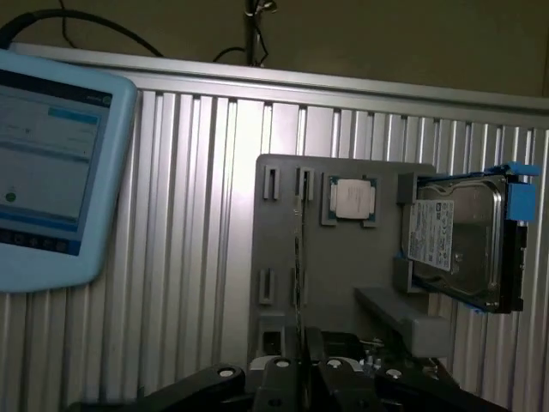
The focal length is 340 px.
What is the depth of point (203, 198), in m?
0.372
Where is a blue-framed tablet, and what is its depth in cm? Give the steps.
Position in the image: (65, 113)
Edges: (68, 64), (68, 286)
Span in the image = 286 − 64 = 222 px
Real span ≈ 21.6 cm
Distance from the camera = focal length × real span / span in the image = 340 × 21.6 / 222 = 33.1 cm
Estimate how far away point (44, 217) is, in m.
0.327
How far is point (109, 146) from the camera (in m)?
0.330
